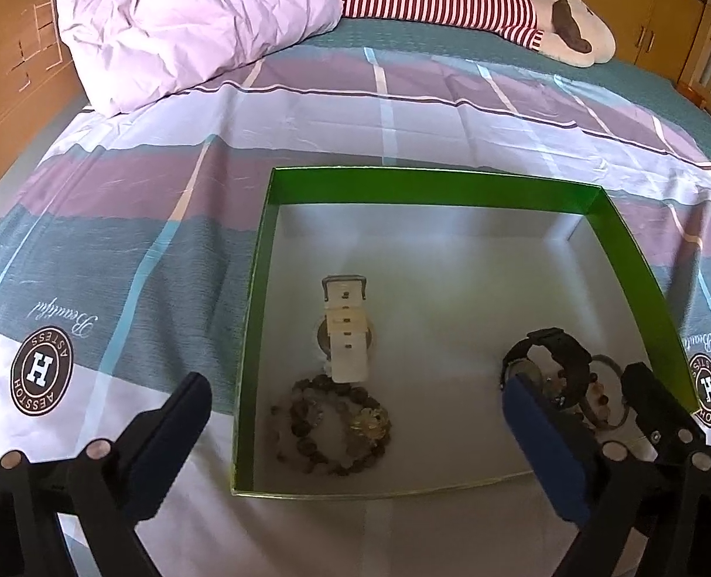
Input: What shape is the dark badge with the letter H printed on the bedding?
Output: Round, like a disc
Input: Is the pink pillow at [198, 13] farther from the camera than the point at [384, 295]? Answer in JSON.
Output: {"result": true}
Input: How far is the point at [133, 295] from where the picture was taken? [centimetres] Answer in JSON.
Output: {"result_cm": 25.4}
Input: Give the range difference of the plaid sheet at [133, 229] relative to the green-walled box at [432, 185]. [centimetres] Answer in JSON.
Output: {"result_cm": 4.1}
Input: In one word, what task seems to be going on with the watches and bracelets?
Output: Sorting
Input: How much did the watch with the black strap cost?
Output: I can't tell the price of the black-strapped watch from the photo.
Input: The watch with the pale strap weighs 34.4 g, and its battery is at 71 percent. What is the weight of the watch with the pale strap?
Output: The watch with the pale strap weighs 34.4 g.
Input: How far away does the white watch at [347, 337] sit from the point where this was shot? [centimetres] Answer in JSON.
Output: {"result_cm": 18.7}
